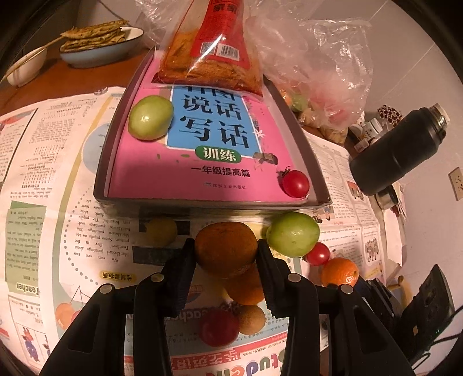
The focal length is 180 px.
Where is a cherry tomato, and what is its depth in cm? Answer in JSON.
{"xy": [295, 183], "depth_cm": 17.9}
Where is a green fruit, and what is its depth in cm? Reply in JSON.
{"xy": [150, 117], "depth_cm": 13.2}
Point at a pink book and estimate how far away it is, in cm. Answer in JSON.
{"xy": [202, 150], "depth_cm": 17.8}
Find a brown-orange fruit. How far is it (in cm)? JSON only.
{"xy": [226, 248], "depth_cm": 9.8}
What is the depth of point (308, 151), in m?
0.213
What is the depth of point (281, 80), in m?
0.258
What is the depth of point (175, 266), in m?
0.085
